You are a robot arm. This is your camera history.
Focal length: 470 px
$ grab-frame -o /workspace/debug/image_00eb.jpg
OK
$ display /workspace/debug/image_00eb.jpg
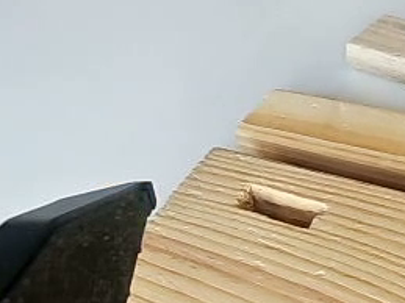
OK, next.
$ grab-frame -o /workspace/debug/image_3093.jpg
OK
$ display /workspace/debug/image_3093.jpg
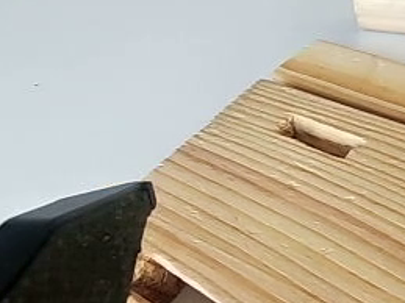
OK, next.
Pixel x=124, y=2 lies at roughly 38.1 cm from the camera.
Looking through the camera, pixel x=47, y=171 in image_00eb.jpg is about 29.3 cm away.
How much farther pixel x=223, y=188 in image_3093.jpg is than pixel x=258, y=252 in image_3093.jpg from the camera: 2.5 cm.
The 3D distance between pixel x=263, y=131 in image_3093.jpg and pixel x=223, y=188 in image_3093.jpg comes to 3.4 cm.
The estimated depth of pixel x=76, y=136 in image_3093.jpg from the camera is 27.5 cm.
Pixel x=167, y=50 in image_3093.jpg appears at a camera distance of 31.7 cm.
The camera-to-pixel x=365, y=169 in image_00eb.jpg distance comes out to 19.8 cm.
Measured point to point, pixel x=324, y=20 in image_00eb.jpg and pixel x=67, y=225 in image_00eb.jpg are 29.4 cm apart.
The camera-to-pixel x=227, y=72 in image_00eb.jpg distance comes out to 31.5 cm.
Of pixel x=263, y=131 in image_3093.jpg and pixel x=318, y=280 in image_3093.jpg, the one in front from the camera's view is pixel x=318, y=280 in image_3093.jpg.
